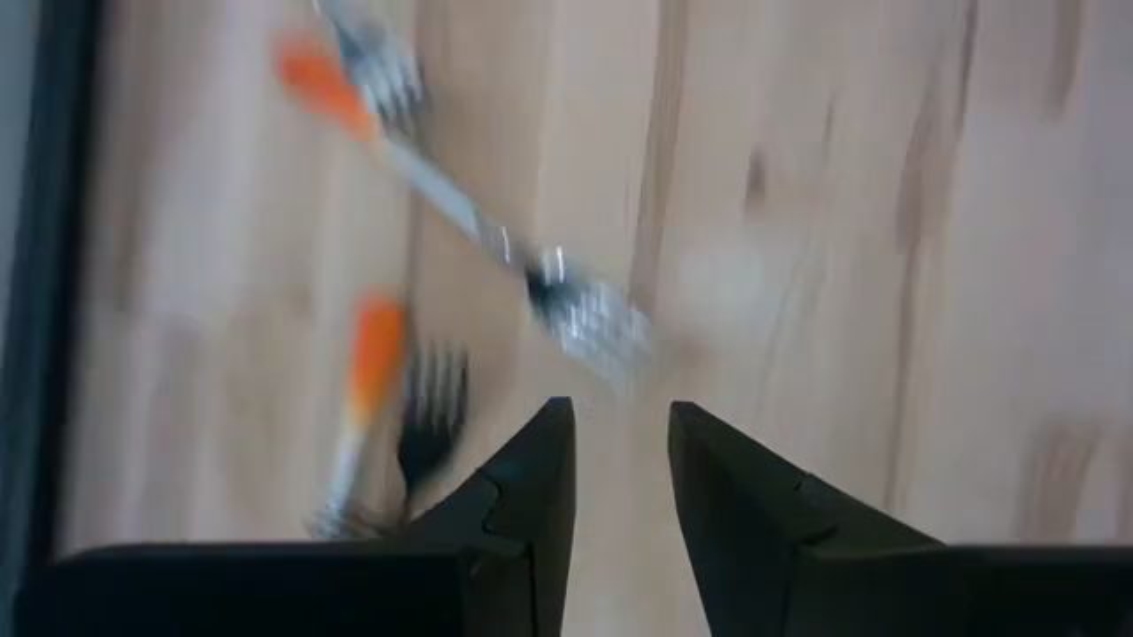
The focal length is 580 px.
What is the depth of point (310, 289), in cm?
24.3
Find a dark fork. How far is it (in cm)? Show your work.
Pixel: (434, 414)
Edge pixels: (400, 431), (459, 439)
Apparent size = √((459 − 400)² + (439 − 431)²) = 60 px
Actual size ≈ 2.6 cm
Depth = focal length × actual size ÷ apparent size = 580 × 2.6 ÷ 60 = 25.1 cm
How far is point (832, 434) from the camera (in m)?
0.24
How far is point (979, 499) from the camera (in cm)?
24.5
